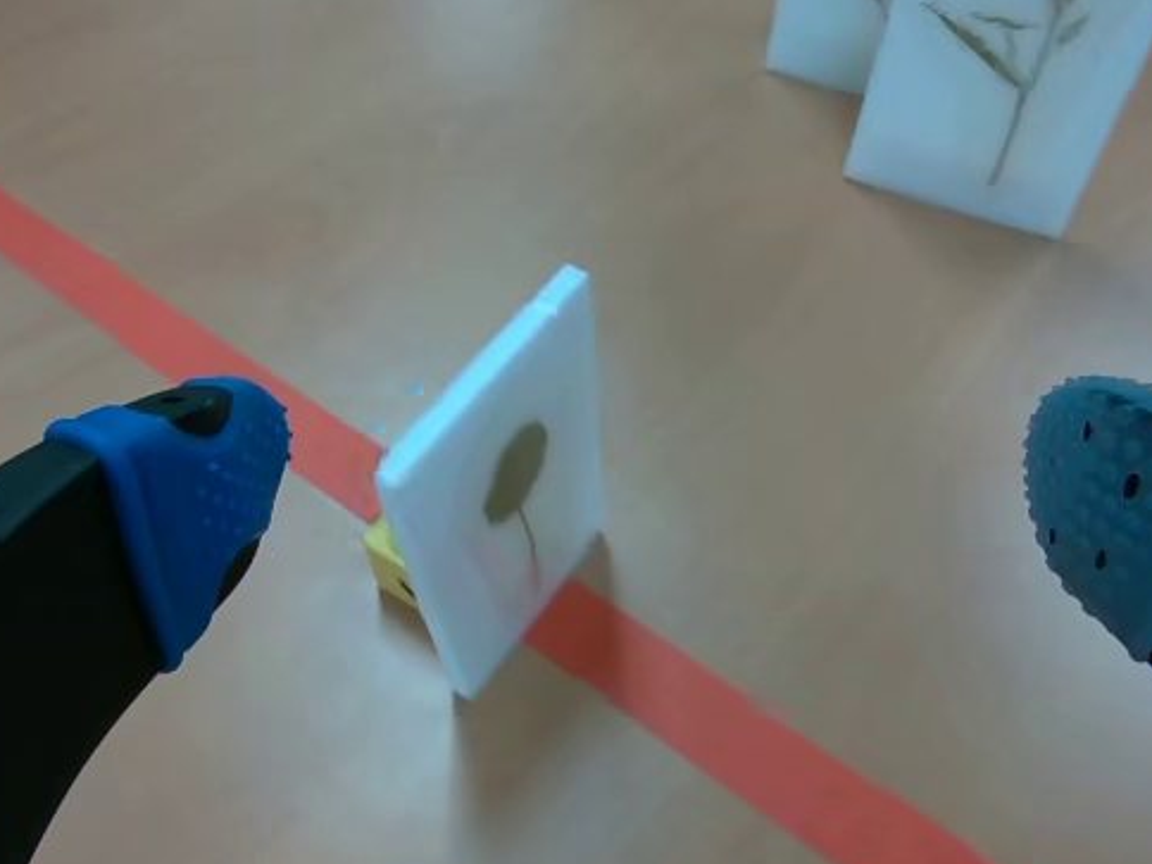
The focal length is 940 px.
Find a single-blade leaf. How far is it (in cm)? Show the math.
Position in the image: (508, 486)
Endpoints: (493, 522), (540, 423)
Size in pixels = √((540 − 493)² + (522 − 423)²) = 110 px
True size ≈ 2.1 cm
Depth = focal length × true size ÷ size in pixels = 940 × 2.1 ÷ 110 = 17.9 cm
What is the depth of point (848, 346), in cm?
28.1
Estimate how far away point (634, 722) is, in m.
0.20
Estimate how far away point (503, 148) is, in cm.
34.9
